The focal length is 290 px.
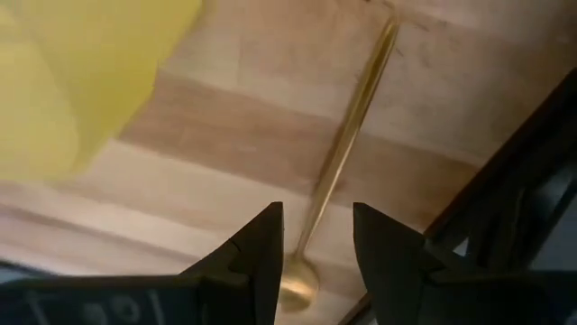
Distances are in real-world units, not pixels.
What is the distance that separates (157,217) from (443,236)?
0.15 metres

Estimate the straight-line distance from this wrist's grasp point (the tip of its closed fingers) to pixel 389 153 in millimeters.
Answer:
35

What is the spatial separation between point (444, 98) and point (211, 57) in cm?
8.0

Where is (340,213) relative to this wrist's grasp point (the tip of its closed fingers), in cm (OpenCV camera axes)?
(1.2, 0.7, 3.4)

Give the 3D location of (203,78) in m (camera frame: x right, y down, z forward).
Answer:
(-0.033, -0.031, 0.107)

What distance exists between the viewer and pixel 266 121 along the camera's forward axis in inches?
4.52

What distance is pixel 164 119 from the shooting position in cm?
12.3

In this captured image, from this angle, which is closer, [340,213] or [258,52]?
[258,52]

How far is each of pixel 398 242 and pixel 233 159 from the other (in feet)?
0.27

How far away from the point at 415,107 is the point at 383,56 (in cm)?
2.2

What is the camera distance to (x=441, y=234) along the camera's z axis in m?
0.13

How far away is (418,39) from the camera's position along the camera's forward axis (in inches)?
3.40

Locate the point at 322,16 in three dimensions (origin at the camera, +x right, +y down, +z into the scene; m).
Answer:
(0.008, -0.043, 0.087)

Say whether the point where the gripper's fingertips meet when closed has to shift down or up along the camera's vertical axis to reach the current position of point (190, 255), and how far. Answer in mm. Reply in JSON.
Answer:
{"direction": "down", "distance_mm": 44}

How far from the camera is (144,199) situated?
0.535ft

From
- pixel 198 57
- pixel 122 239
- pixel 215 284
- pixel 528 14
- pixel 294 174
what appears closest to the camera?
pixel 215 284

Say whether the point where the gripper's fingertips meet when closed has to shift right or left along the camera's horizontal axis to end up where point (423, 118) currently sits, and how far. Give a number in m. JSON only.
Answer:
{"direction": "right", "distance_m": 0.035}

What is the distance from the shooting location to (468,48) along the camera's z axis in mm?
86

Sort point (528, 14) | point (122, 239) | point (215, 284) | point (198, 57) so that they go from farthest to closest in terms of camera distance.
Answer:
point (122, 239)
point (198, 57)
point (528, 14)
point (215, 284)

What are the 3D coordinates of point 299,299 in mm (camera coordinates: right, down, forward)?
(4, 96, 204)

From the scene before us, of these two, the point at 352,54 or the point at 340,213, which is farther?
the point at 340,213

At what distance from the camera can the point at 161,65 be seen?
0.11m

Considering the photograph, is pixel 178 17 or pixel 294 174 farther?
pixel 294 174

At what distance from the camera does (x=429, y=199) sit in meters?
0.13

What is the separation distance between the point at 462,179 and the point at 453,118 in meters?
0.03

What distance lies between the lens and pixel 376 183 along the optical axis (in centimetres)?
12.7

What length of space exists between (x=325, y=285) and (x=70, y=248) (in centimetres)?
19.4
